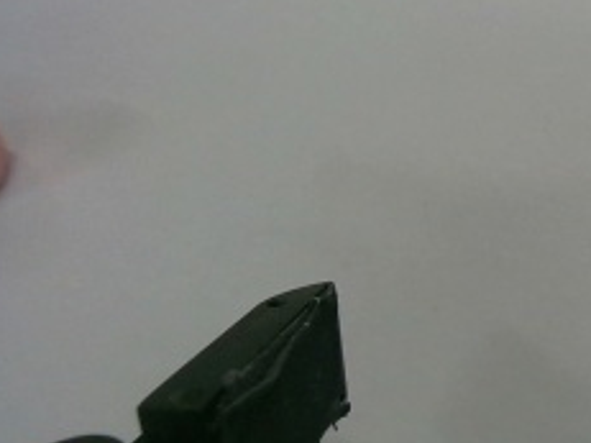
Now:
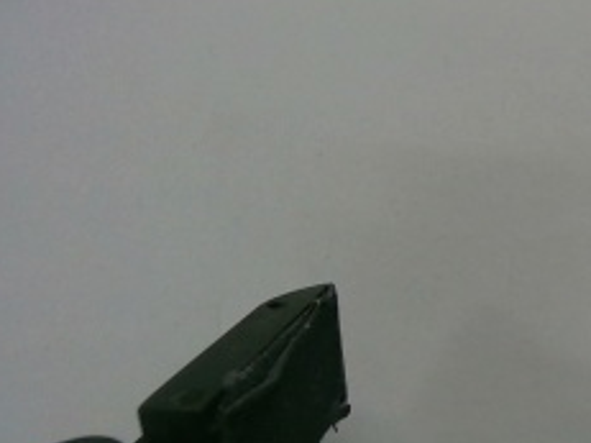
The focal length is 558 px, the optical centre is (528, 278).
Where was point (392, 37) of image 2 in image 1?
[490, 92]
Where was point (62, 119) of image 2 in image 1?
[174, 149]
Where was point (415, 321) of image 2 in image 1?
[518, 380]
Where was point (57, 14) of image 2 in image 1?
[171, 47]
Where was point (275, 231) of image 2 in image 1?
[379, 277]
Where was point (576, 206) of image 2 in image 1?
out of view
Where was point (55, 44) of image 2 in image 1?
[168, 76]
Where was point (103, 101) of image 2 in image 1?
[213, 134]
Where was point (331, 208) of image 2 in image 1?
[433, 259]
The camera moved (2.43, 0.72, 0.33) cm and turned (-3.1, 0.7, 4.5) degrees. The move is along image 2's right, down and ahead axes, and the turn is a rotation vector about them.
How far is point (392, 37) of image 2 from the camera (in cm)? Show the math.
In image 1: (490, 92)
Lens distortion: small
Corrected for the turn = (490, 92) rotated by (3.1, -0.7, -4.5) degrees = (466, 62)
Disparity in x = 466 - 392 = 74 px
Pixels from centre = 466 - 528 = -62 px
Depth = (focal length * move right - pixels from centre * move ahead) / disparity = (558 * 2.43 - (-62) * 0.33) / 74 = (1355.94 - (-20.46)) / 74 = 1376.4 / 74 = 18.6 cm
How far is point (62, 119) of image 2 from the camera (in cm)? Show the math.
In image 1: (174, 149)
Lens distortion: small
Corrected for the turn = (174, 149) rotated by (3.1, -0.7, -4.5) degrees = (149, 145)
Disparity in x = 149 - 62 = 87 px
Pixels from centre = 149 - 528 = -379 px
Depth = (focal length * move right - pixels from centre * move ahead) / disparity = (558 * 2.43 - (-379) * 0.33) / 87 = (1355.94 - (-125.07)) / 87 = 1481.01 / 87 = 17.0 cm
